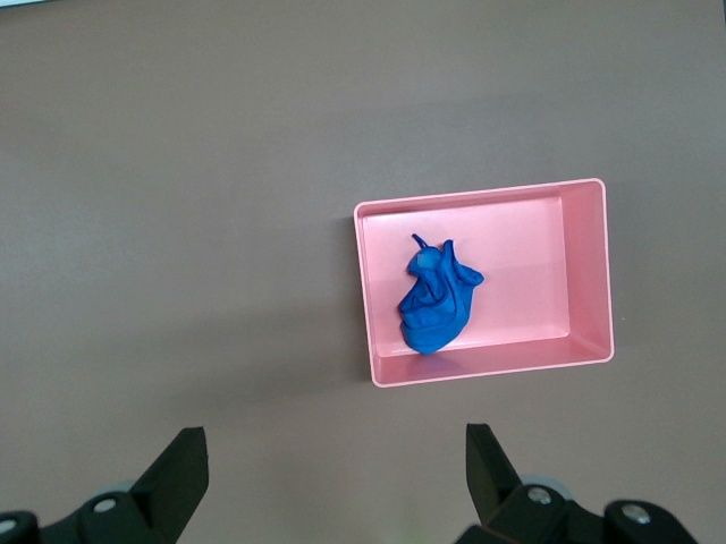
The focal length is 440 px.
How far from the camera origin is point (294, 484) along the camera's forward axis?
0.686 m

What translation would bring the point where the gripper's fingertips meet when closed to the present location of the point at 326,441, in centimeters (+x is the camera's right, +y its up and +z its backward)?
(-5.1, -20.1, -51.6)

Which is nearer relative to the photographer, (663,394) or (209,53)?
(209,53)

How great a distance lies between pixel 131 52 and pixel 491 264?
606 millimetres

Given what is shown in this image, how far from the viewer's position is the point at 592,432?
684mm

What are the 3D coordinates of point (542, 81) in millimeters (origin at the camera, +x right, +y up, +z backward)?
(256, 280, -631)

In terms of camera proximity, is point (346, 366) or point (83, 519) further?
point (346, 366)

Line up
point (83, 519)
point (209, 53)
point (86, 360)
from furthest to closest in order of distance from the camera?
point (86, 360) → point (209, 53) → point (83, 519)

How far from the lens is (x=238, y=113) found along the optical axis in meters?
0.630

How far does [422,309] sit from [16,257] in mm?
606

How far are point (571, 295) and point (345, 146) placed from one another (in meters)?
0.402

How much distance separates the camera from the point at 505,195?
617 mm

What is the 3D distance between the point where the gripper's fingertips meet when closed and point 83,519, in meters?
0.084

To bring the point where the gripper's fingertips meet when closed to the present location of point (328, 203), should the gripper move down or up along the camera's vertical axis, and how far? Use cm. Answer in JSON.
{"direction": "up", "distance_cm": 16.3}

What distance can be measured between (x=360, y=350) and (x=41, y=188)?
52.7 centimetres

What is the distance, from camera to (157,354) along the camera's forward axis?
66.3 cm

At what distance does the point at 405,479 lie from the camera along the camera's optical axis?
0.688 m

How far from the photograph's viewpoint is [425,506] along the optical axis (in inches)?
27.25

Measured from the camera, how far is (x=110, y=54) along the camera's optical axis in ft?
2.035

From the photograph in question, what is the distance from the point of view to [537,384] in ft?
2.214

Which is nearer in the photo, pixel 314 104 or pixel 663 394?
pixel 314 104

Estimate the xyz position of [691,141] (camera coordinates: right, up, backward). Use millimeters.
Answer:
(481, 196, -642)

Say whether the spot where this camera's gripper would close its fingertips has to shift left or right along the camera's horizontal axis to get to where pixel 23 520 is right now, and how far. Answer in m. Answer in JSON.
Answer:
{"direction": "left", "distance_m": 0.066}

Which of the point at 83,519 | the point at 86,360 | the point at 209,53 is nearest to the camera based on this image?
the point at 83,519

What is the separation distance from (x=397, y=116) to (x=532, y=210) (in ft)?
0.795

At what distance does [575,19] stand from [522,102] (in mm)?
137

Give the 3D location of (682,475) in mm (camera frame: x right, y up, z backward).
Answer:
(504, -321, -692)
